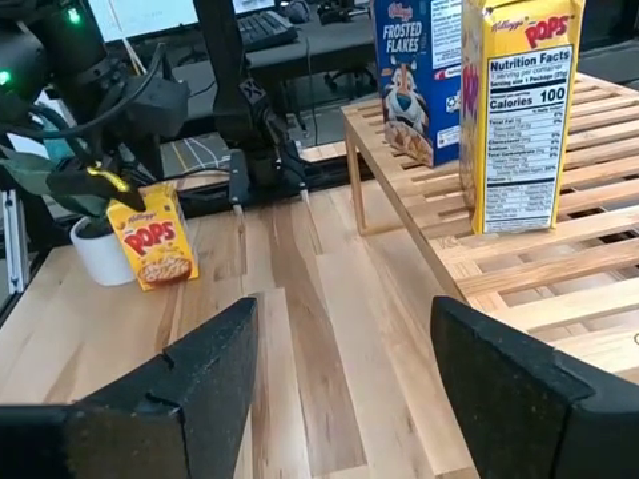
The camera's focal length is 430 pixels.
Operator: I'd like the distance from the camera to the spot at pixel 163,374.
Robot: Approx. 66 millimeters.
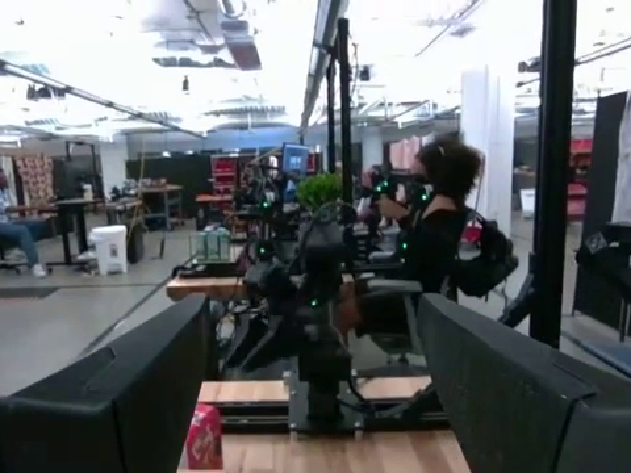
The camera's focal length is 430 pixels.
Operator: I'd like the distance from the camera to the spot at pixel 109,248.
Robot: Approx. 5510 millimeters.
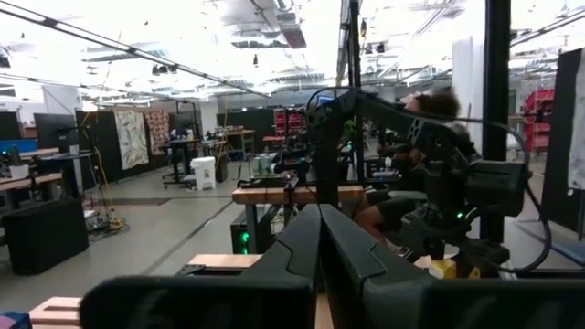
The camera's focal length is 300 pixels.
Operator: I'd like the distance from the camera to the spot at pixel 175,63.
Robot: Approx. 5340 millimeters.
